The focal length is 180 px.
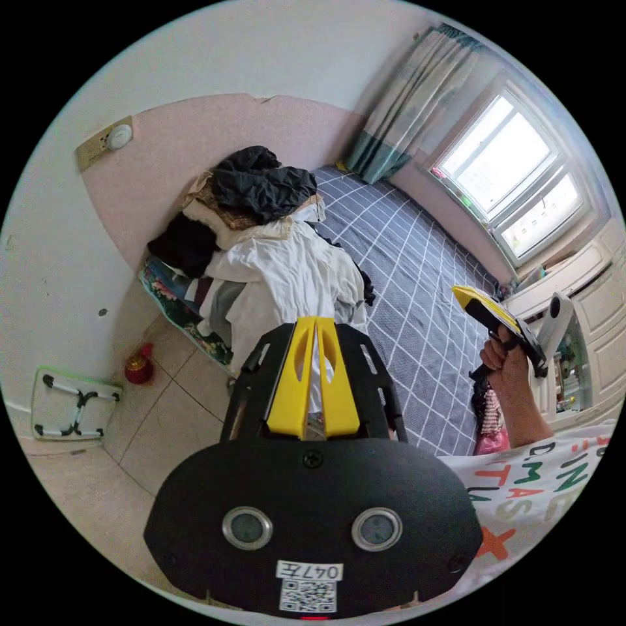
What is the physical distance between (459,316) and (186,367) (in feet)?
6.249

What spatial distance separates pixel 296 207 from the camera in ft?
2.070

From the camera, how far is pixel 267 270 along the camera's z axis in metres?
0.460

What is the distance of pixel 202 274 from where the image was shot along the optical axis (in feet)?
1.817

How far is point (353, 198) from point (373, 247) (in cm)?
50.3

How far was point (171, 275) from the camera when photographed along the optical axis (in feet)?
1.803

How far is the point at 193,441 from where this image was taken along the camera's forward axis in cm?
77.9

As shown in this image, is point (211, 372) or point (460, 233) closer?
point (211, 372)

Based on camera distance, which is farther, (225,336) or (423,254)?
(423,254)

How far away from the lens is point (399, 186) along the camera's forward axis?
60.14 inches

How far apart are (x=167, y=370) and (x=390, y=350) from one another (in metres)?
1.261

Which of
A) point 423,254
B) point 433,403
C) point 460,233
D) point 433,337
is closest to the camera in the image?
point 433,403

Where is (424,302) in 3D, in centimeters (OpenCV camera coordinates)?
(67.6, -9.4, 101.8)

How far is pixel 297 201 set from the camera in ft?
2.070

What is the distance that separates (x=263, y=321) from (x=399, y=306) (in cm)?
75.1

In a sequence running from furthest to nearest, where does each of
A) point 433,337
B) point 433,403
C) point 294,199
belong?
point 433,337
point 433,403
point 294,199

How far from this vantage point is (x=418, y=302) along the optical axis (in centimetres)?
99.5

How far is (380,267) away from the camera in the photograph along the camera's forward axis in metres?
0.976

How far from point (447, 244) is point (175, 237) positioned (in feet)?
7.090

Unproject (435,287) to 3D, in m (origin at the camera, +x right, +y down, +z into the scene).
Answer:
(0.854, -0.214, 1.131)

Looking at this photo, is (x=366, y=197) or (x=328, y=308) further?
(x=366, y=197)

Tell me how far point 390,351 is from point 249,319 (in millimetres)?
646

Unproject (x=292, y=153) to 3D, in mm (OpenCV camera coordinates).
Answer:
(-138, -994, 844)
